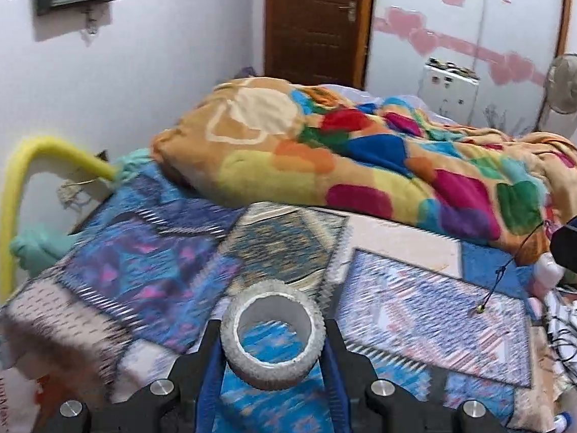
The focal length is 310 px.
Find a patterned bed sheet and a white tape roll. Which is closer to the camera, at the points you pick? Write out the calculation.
Patterned bed sheet: pixel (161, 259), depth ≈ 44.0 cm
White tape roll: pixel (268, 300), depth ≈ 11.2 cm
Comparison: 11.2 < 44.0
Answer: white tape roll
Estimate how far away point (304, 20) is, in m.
2.171
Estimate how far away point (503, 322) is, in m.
0.379
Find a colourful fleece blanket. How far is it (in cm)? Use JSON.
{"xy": [262, 138], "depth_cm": 67.8}
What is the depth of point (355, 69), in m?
1.854
